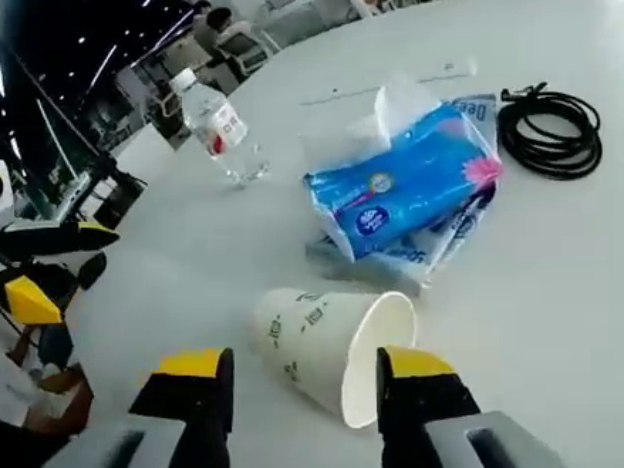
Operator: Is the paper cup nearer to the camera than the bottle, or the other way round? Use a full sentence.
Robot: The bottle and the paper cup differ in depth, and the closer of them is the paper cup.
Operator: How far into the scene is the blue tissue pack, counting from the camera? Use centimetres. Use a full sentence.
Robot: Seen from the camera, the blue tissue pack lies at a depth of 20.4 centimetres.
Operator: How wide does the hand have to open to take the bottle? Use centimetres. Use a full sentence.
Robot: The bottle measures 5.8 centimetres across.
